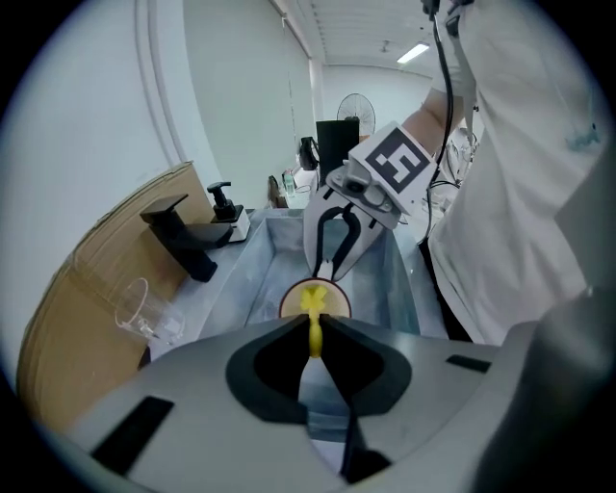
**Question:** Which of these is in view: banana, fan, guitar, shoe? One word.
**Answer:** fan

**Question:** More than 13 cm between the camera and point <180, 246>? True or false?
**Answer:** true

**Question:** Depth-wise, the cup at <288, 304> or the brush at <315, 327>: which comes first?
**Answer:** the brush

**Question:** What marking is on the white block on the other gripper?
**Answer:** black and white square marker

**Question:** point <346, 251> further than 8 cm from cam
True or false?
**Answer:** true

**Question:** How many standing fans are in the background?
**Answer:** one fan

